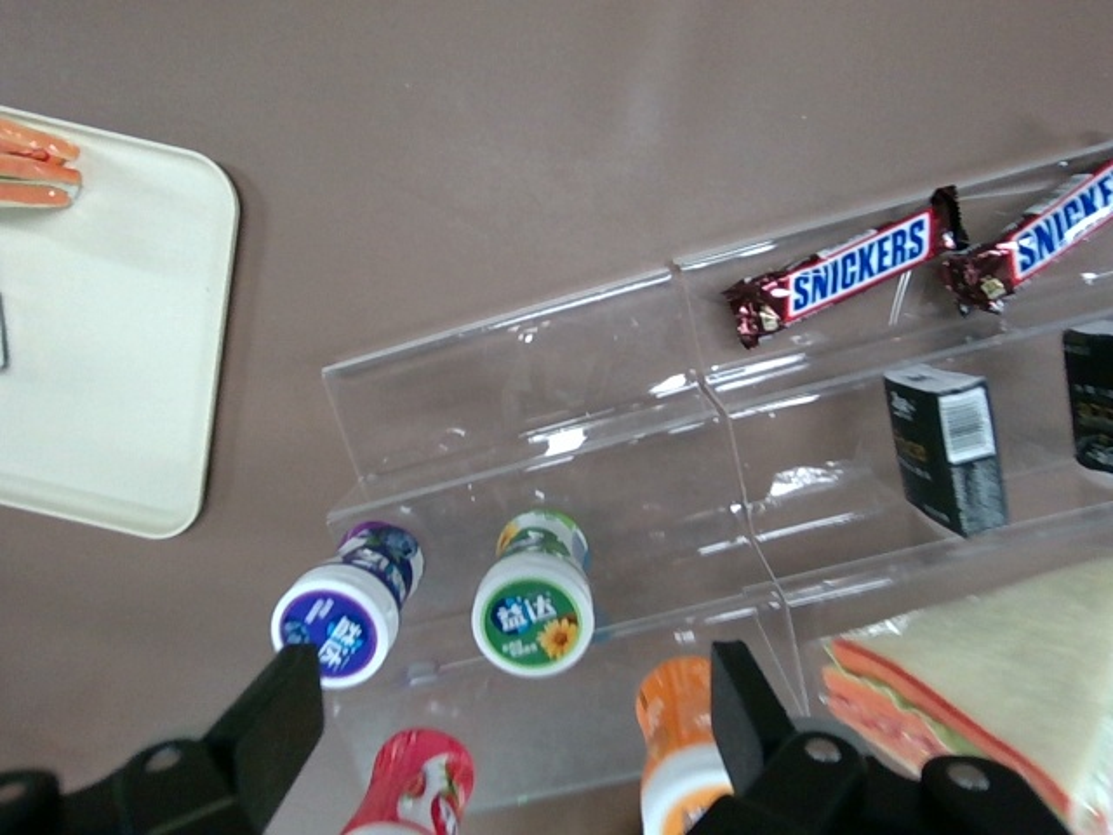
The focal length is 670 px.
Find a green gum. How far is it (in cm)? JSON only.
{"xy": [534, 607], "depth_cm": 30.0}
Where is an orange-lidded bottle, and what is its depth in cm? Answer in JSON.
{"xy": [682, 738], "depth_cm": 26.8}
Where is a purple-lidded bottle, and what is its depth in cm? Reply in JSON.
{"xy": [345, 611], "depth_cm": 30.2}
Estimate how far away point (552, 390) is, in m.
0.451
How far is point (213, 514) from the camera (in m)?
0.480
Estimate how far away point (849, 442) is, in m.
0.448
